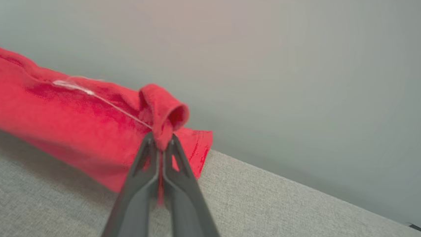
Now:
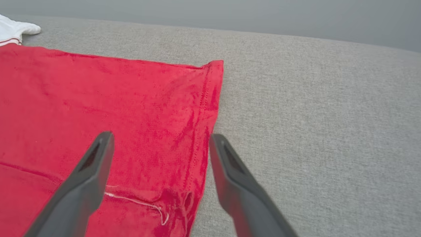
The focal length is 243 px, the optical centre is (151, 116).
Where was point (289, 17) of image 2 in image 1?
[320, 142]
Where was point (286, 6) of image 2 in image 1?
[320, 130]
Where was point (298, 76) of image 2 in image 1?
out of view
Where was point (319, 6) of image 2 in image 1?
[360, 143]
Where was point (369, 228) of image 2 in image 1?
out of view
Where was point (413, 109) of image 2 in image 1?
out of view
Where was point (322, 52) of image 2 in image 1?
out of view
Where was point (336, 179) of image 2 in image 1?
out of view
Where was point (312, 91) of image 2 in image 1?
out of view
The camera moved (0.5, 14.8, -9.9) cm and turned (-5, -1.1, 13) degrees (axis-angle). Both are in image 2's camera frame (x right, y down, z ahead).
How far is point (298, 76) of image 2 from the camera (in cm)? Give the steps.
Same point in image 1: out of view, so can't triangulate
Depth ≈ 26.9 cm
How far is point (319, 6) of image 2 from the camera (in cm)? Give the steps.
Same point in image 1: (360, 143)
Lens distortion: too large to triangulate
Depth ≈ 46.0 cm
